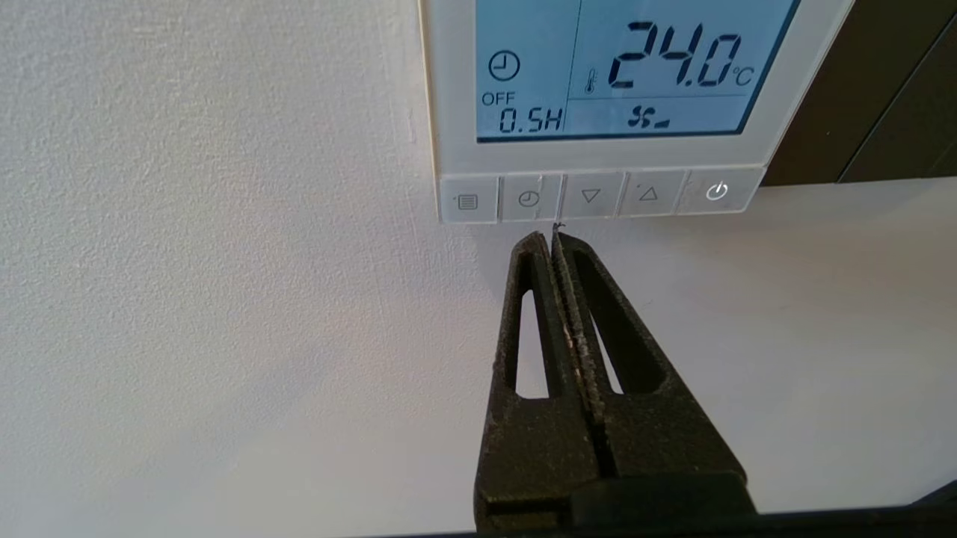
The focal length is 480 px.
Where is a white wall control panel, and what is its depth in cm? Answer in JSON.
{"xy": [448, 111], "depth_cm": 10.3}
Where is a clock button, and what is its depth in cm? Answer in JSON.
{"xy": [528, 198], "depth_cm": 11.5}
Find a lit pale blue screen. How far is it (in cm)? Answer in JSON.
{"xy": [620, 66], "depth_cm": 9.9}
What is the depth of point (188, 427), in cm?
21.7
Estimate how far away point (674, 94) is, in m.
0.104
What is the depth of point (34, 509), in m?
0.239
